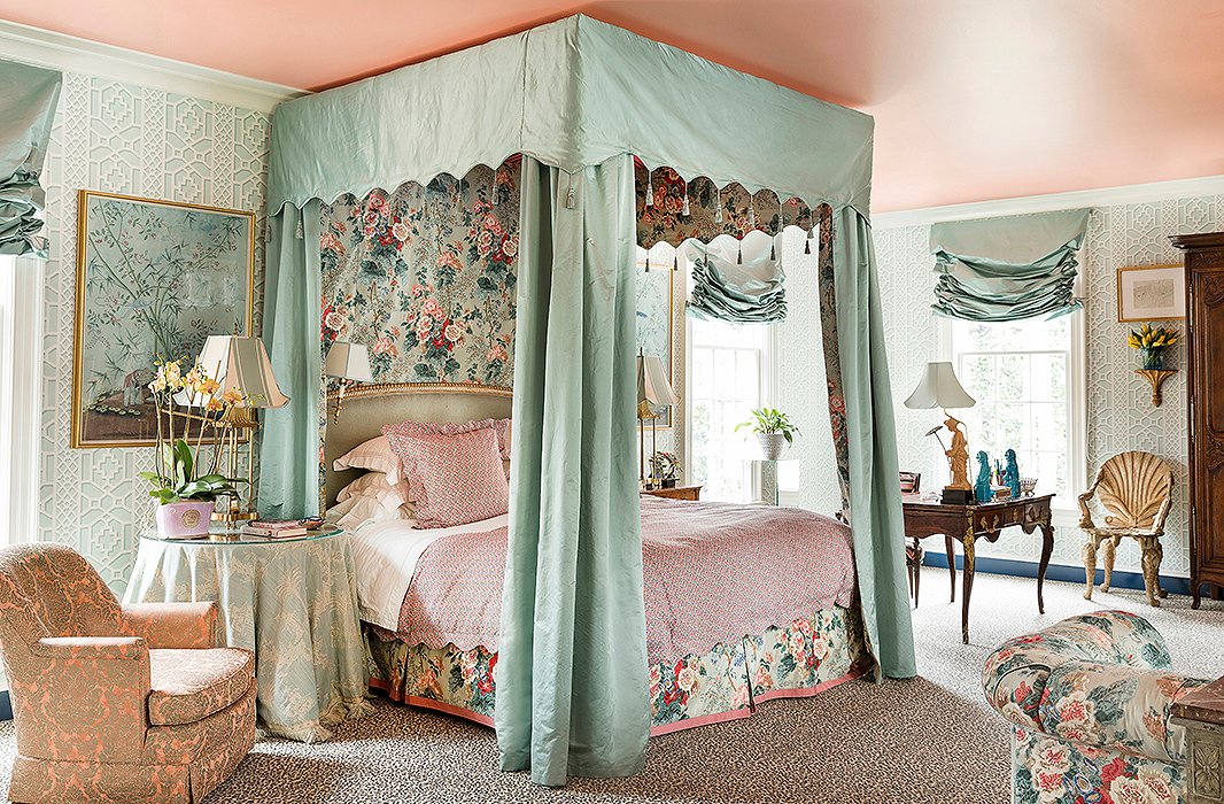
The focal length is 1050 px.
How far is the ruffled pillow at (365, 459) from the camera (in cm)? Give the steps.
Endpoints: (333, 464), (402, 465)
Real span ≈ 32.7 cm
Apparent span = √((402 − 333)² + (465 − 464)²) = 69 px
Distance from the camera = focal length × real span ÷ apparent span = 1050 × 32.7 ÷ 69 = 497.6 cm
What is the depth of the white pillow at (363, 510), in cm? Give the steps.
Endpoints: (326, 520), (410, 504)
Real span ≈ 38.6 cm
Apparent span = √((410 − 326)² + (520 − 504)²) = 86 px
Distance from the camera = focal length × real span ÷ apparent span = 1050 × 38.6 ÷ 86 = 471.3 cm
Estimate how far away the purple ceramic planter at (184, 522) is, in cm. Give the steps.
Endpoints: (156, 519), (211, 519)
Real span ≈ 21.3 cm
Apparent span = 211 − 156 = 55 px
Distance from the camera = focal length × real span ÷ apparent span = 1050 × 21.3 ÷ 55 = 406.6 cm
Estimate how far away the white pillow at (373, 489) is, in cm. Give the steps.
Endpoints: (338, 493), (410, 500)
Real span ≈ 33.4 cm
Apparent span = √((410 − 338)² + (500 − 493)²) = 72 px
Distance from the camera = focal length × real span ÷ apparent span = 1050 × 33.4 ÷ 72 = 487.1 cm
